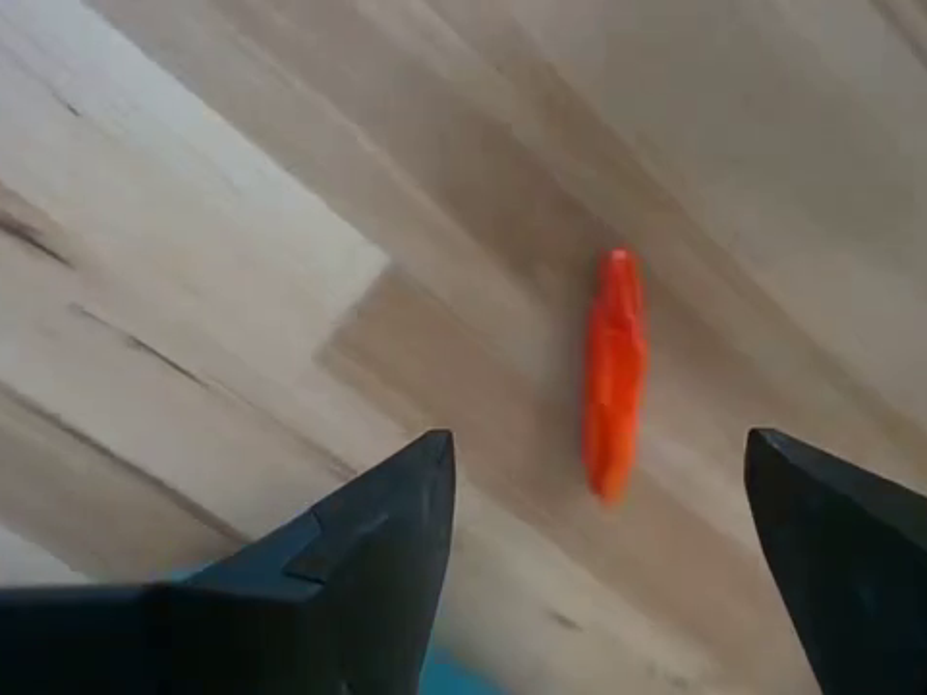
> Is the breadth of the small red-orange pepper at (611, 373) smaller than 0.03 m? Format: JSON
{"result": true}
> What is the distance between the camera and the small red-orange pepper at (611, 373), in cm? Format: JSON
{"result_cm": 13.7}
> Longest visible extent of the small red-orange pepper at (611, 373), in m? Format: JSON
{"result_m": 0.059}
